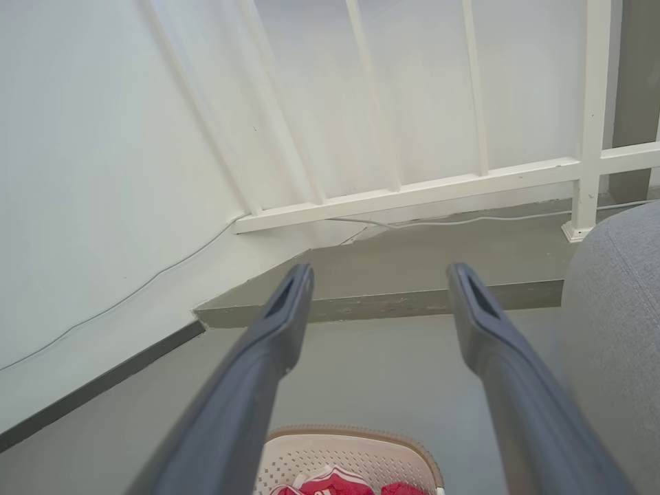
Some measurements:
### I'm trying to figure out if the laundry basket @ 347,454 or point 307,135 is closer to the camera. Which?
The laundry basket @ 347,454.

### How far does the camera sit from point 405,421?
0.580 meters.

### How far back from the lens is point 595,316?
0.327 meters.

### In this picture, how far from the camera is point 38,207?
0.766 meters.

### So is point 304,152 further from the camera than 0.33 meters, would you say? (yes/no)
Yes.

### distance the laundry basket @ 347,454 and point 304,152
0.609 meters.

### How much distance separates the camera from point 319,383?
0.716 meters.

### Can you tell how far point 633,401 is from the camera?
0.246 meters.

